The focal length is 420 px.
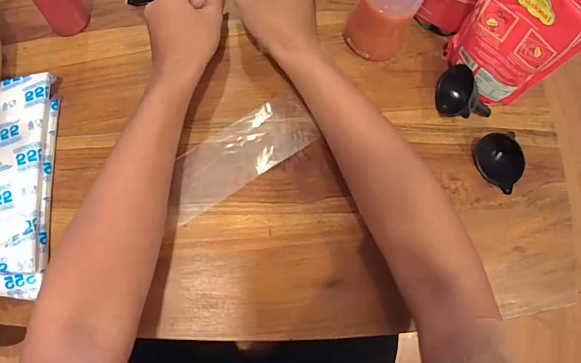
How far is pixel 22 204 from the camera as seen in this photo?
0.336 m

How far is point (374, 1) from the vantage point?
0.382m

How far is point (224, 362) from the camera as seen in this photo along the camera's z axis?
56.1 centimetres

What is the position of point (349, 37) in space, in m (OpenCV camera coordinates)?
(0.072, -0.157, 0.445)

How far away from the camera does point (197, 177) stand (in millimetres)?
400

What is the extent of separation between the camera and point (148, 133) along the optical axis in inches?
12.65

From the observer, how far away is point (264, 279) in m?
0.382

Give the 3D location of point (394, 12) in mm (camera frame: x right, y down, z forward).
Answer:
(114, -166, 392)

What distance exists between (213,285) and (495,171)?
33.0 centimetres

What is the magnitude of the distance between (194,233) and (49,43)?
11.36 inches

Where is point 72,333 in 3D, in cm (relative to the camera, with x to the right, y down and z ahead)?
(-13.7, 10.1, 23.3)

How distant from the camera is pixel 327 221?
0.404 metres

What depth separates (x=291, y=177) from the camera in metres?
0.413

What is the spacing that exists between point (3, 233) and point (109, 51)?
0.232m

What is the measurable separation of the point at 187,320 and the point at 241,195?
128mm

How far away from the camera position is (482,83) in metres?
0.430
